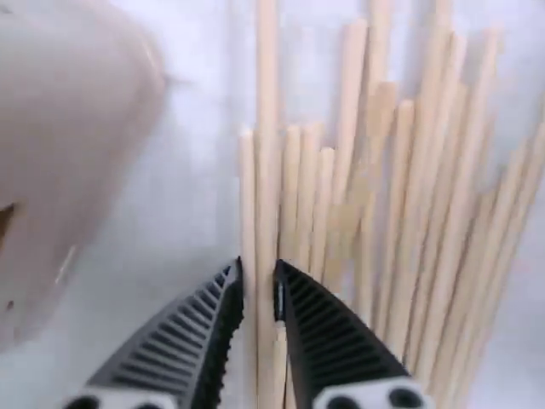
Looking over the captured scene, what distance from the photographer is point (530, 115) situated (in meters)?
0.123

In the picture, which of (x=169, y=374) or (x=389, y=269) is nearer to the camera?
(x=169, y=374)

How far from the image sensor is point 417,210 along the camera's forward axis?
4.97 inches

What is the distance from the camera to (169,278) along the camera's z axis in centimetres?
15.2

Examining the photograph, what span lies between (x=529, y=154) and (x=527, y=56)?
0.103 ft

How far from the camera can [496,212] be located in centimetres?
13.1

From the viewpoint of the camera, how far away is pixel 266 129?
118mm

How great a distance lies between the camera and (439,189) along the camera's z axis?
0.125m

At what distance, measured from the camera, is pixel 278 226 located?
0.130m

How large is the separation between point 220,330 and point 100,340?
0.307 ft

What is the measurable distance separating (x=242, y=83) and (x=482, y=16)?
0.073m

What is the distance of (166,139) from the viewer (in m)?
0.127

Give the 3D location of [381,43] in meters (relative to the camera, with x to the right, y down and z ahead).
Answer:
(0.032, -0.048, 0.115)

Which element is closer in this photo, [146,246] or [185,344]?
[185,344]

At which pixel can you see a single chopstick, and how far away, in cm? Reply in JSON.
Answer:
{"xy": [266, 85], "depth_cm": 11.8}

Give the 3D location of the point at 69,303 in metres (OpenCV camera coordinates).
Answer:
(-0.084, 0.040, 0.158)

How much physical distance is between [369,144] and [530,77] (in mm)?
53
